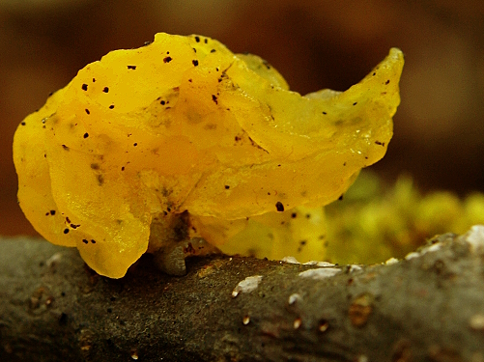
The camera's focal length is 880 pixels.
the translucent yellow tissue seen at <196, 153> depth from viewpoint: 97 mm
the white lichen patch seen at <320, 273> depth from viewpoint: 86 mm
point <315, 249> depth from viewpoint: 112 mm
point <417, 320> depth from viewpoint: 76 mm
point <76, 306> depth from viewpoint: 101 mm
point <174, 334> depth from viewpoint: 92 mm
